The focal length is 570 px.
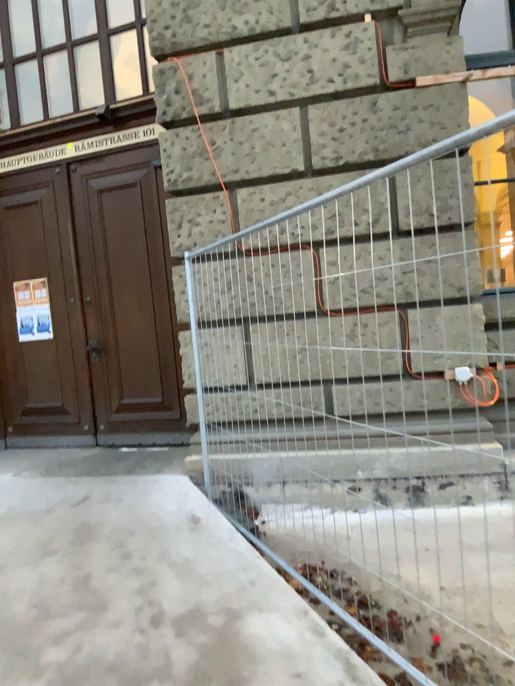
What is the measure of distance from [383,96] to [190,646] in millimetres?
3572

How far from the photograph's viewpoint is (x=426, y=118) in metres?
3.94

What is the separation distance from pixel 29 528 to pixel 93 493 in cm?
60

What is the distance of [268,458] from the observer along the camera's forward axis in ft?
10.8

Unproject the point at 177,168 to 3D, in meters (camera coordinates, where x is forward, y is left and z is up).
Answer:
(4.30, 0.60, 1.26)

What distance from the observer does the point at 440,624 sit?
2025 mm

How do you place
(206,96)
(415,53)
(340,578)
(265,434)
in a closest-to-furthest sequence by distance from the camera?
(340,578) → (265,434) → (415,53) → (206,96)

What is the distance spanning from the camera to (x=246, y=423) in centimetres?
340

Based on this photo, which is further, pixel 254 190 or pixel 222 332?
pixel 254 190

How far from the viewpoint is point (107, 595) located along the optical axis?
8.92 ft

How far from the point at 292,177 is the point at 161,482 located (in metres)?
2.47

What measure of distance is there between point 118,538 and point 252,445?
967mm

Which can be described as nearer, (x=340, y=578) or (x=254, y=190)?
(x=340, y=578)

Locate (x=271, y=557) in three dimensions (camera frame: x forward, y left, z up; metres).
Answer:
(3.04, -0.08, -1.19)

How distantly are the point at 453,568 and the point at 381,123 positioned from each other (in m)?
2.90

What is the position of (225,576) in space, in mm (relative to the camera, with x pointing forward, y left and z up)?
(2816, 153, -1191)

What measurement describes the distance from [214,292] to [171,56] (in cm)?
201

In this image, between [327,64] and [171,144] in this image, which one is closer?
[327,64]

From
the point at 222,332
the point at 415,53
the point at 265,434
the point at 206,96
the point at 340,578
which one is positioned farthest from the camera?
the point at 206,96

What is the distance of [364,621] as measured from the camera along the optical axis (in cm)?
267

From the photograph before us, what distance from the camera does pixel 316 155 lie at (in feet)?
13.4

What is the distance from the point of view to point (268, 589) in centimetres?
266

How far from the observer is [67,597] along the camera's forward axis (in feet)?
8.93
